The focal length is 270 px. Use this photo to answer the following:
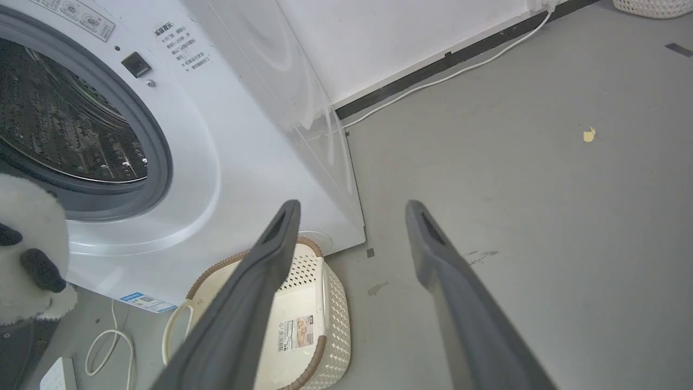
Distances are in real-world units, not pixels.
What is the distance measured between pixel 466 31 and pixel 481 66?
0.111m

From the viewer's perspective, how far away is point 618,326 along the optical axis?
333mm

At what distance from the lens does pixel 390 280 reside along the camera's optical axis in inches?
20.21

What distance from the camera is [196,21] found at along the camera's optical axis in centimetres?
25.1

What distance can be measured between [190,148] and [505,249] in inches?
20.89

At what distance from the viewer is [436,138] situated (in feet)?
2.270

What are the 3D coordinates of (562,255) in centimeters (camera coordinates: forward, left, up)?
(41.4, -35.3, -10.5)

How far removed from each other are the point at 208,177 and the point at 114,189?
24.1cm

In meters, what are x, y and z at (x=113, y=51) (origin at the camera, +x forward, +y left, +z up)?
(0.275, 0.246, 0.150)

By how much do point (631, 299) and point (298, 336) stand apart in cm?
53.2

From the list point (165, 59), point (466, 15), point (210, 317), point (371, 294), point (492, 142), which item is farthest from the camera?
point (466, 15)

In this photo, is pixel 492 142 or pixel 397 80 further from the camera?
pixel 397 80

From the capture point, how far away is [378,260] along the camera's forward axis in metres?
0.552

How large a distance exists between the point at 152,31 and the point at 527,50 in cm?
90.3

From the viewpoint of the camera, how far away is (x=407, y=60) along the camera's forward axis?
811 millimetres

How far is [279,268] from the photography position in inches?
3.28

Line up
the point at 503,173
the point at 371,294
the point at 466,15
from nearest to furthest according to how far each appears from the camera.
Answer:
the point at 371,294, the point at 503,173, the point at 466,15

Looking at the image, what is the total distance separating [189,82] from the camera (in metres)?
0.288

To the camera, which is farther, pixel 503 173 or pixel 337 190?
pixel 503 173

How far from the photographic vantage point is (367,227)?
2.024ft

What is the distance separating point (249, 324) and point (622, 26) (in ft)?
3.474

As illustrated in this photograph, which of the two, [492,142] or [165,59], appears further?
[492,142]

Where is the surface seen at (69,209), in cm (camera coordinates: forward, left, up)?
(42.7, 45.8, -3.2)
